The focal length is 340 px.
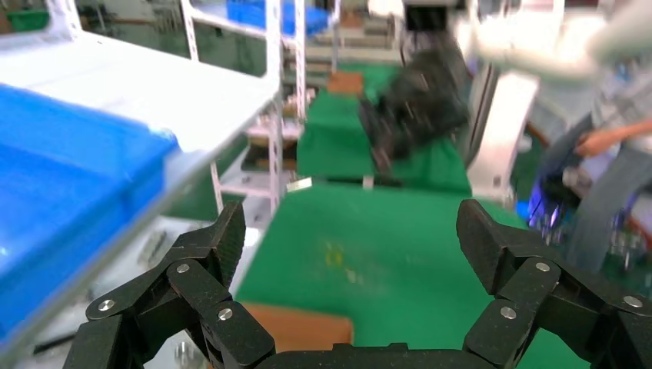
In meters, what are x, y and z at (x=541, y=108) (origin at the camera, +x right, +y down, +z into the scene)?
(2.071, -0.772, 3.200)

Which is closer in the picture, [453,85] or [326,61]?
[453,85]

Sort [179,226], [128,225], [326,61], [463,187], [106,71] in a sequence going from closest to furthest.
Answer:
1. [128,225]
2. [106,71]
3. [179,226]
4. [463,187]
5. [326,61]

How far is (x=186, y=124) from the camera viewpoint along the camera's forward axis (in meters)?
0.508

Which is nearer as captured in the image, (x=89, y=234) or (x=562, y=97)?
(x=89, y=234)

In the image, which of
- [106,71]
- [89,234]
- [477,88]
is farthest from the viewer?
[477,88]

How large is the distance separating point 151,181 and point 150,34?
211.32 inches

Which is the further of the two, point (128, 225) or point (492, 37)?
point (492, 37)

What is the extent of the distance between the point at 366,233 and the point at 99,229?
0.543 meters

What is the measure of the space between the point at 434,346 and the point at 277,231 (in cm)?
38.4

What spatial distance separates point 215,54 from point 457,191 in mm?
3858

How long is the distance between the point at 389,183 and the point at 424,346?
1.074 m

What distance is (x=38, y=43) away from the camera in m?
0.663

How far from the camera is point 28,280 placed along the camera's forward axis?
0.741 ft

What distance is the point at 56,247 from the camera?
24.1cm

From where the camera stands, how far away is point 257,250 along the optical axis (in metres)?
0.684

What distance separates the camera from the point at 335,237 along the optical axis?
726 millimetres

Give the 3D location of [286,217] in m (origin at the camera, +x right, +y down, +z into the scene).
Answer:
(-0.094, 0.068, 0.779)

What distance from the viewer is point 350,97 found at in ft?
5.144

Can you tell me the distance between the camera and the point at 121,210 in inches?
11.90

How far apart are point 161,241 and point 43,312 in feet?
2.123

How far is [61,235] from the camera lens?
23.2cm

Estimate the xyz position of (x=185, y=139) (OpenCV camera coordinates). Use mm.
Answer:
(-200, -70, 472)
